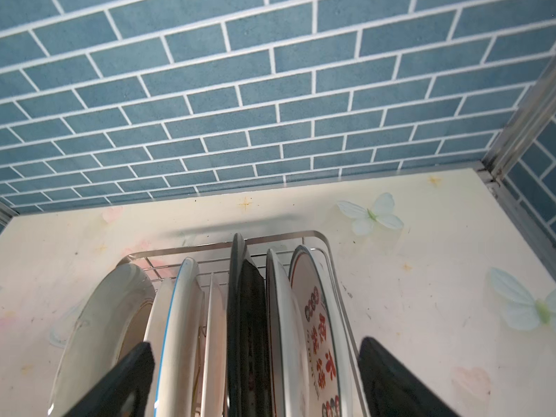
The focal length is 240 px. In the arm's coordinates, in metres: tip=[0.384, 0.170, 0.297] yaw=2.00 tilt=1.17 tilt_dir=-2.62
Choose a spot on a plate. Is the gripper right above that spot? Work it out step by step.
Plate: pixel (172, 403)
Going straight down, the gripper lands at: (276, 383)
Offset right in the picture ≈ -0.074 m
Offset up in the picture ≈ -0.009 m
Picture right, in the arm's axes = (cos(yaw), sin(yaw)) = (cos(2.00), sin(2.00)) = (-0.416, 0.909)
Picture up, in the arm's axes = (-sin(yaw), cos(yaw)) = (-0.909, -0.416)
Move = offset right * picture right + offset up * picture up = -0.074 * (-0.416, 0.909) + (-0.009) * (-0.909, -0.416) = (0.039, -0.064) m
Goal = tip + move = (0.384, 0.170) + (0.039, -0.064) = (0.423, 0.106) m
Length of the move = sqrt(0.039^2 + (-0.064)^2) = 0.075 m
Lined up (within 0.02 m)? 0.075 >= 0.02, so no
